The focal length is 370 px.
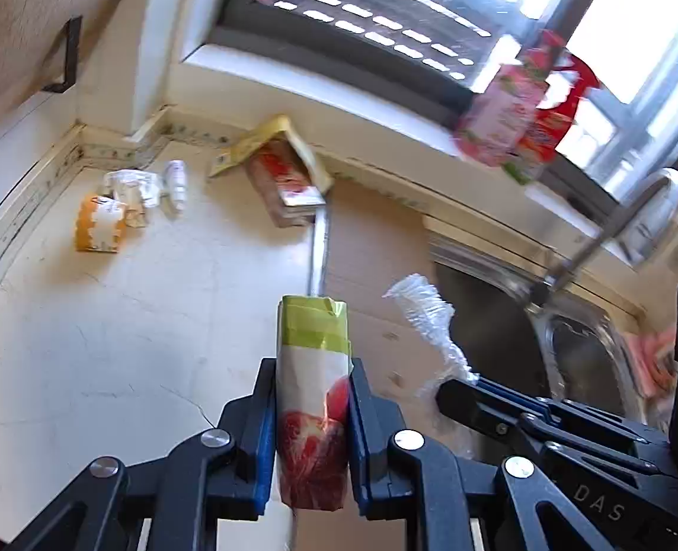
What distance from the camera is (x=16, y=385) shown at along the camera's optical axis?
0.207 metres

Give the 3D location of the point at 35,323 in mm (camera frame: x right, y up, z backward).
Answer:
(-274, -44, -246)

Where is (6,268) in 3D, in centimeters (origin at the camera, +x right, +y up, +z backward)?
(-33.3, 0.8, -25.5)

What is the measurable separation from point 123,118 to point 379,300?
0.389 metres

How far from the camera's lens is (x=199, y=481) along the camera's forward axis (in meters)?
0.063

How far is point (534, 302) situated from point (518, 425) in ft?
1.684

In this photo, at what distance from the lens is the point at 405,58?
554 mm

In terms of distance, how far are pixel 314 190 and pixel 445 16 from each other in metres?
0.412

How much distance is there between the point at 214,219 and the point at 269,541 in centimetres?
34.6

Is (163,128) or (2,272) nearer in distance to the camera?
(2,272)

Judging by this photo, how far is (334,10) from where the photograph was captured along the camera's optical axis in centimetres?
50.4

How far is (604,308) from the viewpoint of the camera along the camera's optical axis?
0.762 metres

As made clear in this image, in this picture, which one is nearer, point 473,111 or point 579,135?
point 473,111

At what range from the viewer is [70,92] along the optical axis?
12.27 inches

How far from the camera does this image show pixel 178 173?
1.305 ft

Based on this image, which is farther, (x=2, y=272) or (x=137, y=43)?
(x=137, y=43)

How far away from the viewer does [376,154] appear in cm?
53.8

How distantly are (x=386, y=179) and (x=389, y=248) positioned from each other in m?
0.132

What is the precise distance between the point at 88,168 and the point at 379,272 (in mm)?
402

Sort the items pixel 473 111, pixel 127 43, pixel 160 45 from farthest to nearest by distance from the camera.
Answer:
1. pixel 473 111
2. pixel 160 45
3. pixel 127 43

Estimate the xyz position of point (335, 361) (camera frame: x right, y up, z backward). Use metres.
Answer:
(-0.001, -0.023, -0.095)

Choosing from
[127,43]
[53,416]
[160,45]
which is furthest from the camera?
[160,45]

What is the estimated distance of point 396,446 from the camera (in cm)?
7.6
